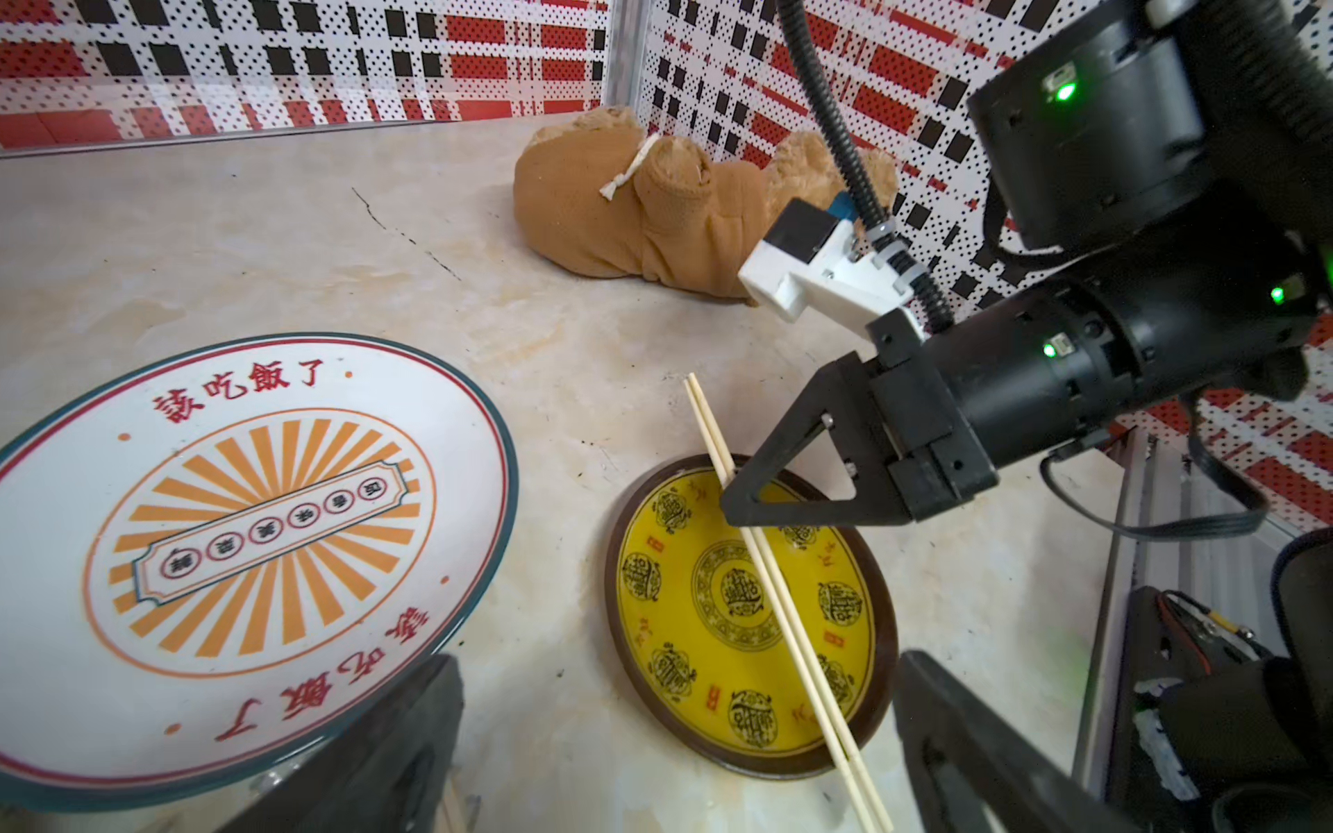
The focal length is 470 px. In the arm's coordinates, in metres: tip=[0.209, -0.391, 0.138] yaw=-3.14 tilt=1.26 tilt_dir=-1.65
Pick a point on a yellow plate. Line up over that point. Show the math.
Yellow plate: pixel (669, 634)
Going straight down, the gripper lands at: (599, 788)
Gap right in the picture ≈ 0.026 m
Gap up in the picture ≈ 0.055 m
Picture right, in the arm's axes = (cos(yaw), sin(yaw)) = (cos(-3.14), sin(-3.14)) = (-1.000, -0.002)
Picture up, in the arm's axes = (-sin(yaw), cos(yaw)) = (0.002, -1.000)
Move = gap right × picture right + gap up × picture up = 0.026 × (-1.000, -0.002) + 0.055 × (0.002, -1.000) = (-0.026, -0.055) m
Goal = tip + move = (0.209, -0.391) + (-0.026, -0.055) = (0.183, -0.446) m
Length of the move = √((-0.026)² + (-0.055)²) = 0.061 m
Lined up already (within 0.02 m)? 0.061 ≥ 0.02, so no
